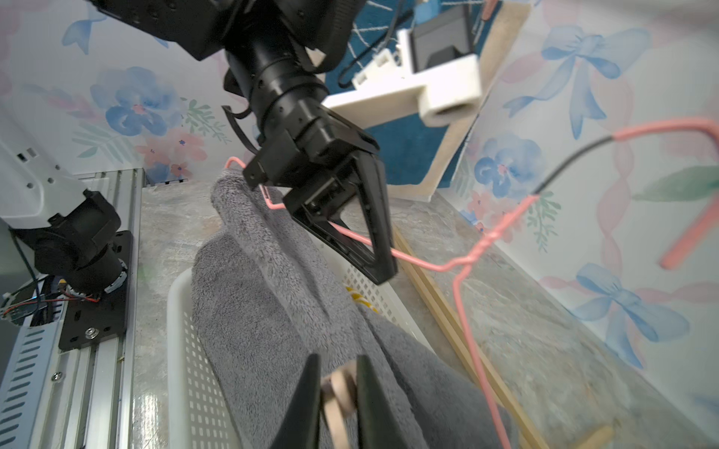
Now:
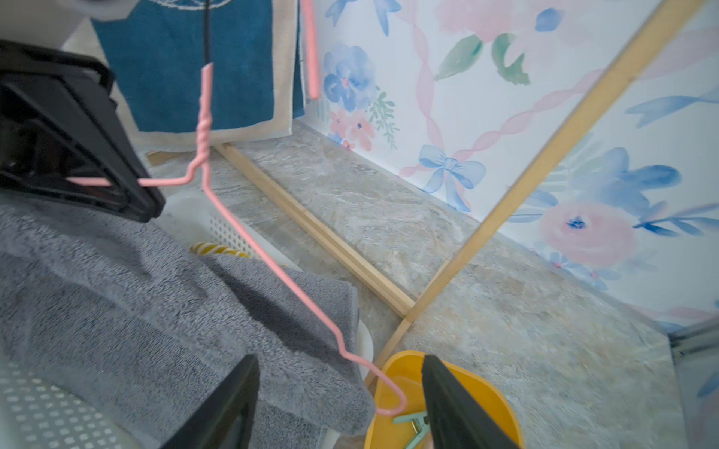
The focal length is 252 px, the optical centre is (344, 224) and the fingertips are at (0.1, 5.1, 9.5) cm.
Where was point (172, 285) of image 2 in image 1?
[344, 335]
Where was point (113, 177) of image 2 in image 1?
[377, 240]
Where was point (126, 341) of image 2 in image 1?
[281, 358]
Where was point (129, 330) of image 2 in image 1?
[284, 347]
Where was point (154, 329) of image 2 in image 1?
[304, 358]
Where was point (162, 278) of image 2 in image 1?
[340, 326]
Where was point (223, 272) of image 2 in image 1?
[373, 332]
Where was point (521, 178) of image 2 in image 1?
out of view
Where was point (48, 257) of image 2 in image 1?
[270, 268]
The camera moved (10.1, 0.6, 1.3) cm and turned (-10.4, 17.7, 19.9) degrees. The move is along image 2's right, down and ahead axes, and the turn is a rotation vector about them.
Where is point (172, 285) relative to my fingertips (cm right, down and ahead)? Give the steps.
Same point in image 1: (344, 335)
Lens distortion: small
Without the rotation = (344, 335) rotated by (10.4, -17.7, -19.9) degrees = (297, 293)
Parallax in x = 297 - 172 = 125 px
Pixels from centre = 297 - 344 = -47 px
Depth = (focal length × move right - pixels from centre × move ahead) / parallax = (252 × 10.1 - (-47) × 1.3) / 125 = (2545.2 - (-61.1)) / 125 = 2606.3 / 125 = 20.9 cm
Right of the camera ≈ -14.2 cm
Down from the camera ≈ 4.7 cm
Offset = (right, down, depth) - fingertips = (-14.2, 4.7, 20.9) - (0.1, 5.1, 9.5) = (-14.3, -0.4, 11.4) cm
If I closed now, would that point be between the fingertips? no
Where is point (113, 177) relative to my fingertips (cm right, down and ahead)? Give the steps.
Same point in image 1: (377, 240)
Lens distortion: small
Without the rotation = (377, 240) rotated by (10.4, -17.7, -19.9) degrees = (295, 196)
Parallax in x = 295 - 113 = 182 px
Pixels from centre = 295 - 344 = -49 px
Depth = (focal length × move right - pixels from centre × move ahead) / parallax = (252 × 10.1 - (-49) × 1.3) / 182 = (2545.2 - (-63.7)) / 182 = 2608.9 / 182 = 14.3 cm
Right of the camera ≈ -13.1 cm
Down from the camera ≈ -2.5 cm
Offset = (right, down, depth) - fingertips = (-13.1, -2.5, 14.3) - (0.1, 5.1, 9.5) = (-13.2, -7.6, 4.8) cm
If I closed now, would that point be between the fingertips? no
